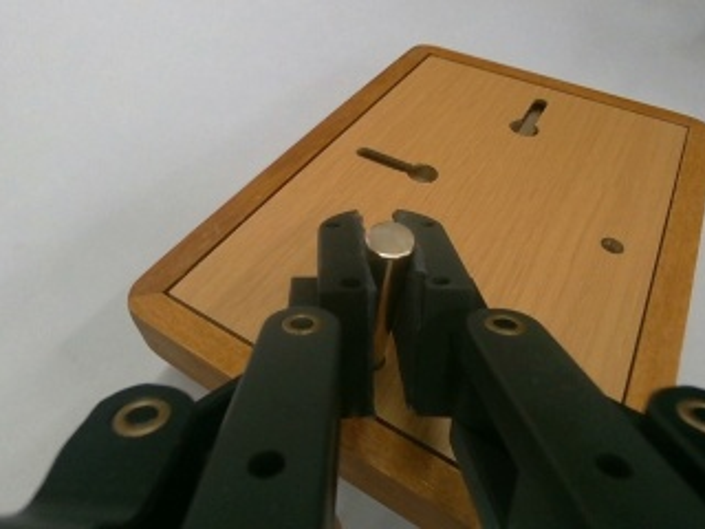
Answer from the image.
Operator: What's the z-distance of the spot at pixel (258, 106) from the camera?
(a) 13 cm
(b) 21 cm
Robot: b
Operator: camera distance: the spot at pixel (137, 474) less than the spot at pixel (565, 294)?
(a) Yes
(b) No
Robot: a
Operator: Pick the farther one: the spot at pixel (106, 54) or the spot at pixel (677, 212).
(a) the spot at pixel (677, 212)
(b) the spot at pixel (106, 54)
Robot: b
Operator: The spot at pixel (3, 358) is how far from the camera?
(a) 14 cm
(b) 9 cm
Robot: a
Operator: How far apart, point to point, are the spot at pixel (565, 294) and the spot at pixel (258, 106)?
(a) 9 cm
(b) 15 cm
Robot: b
